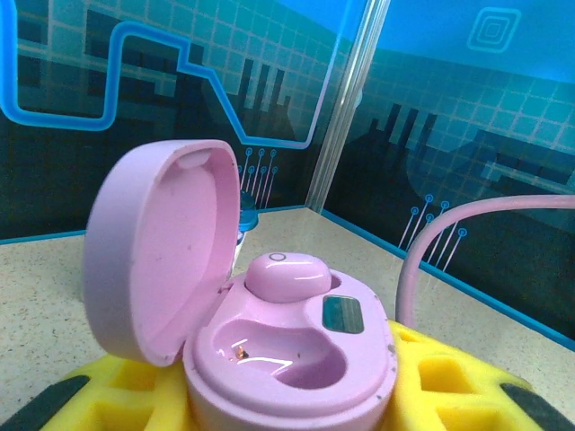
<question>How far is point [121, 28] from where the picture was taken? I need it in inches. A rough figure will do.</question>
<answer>It's 18 in away.</answer>
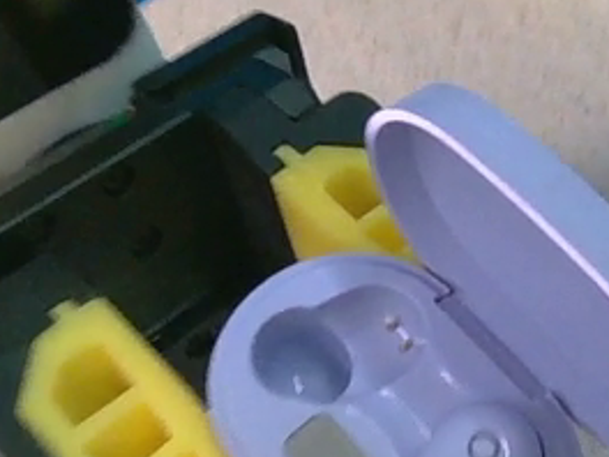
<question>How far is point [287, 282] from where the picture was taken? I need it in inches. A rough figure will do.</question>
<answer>It's 5 in away.</answer>
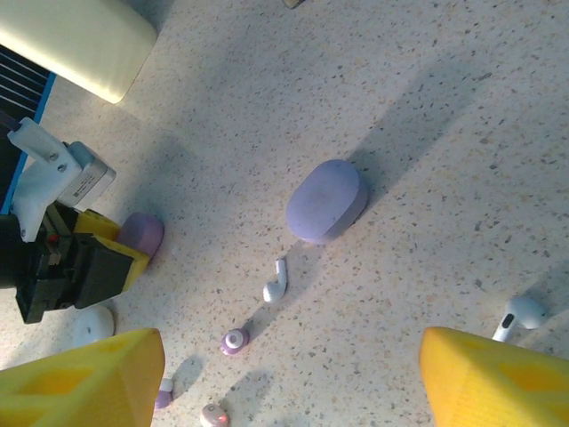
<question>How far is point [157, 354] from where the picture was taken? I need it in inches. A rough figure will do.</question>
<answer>It's 4 in away.</answer>
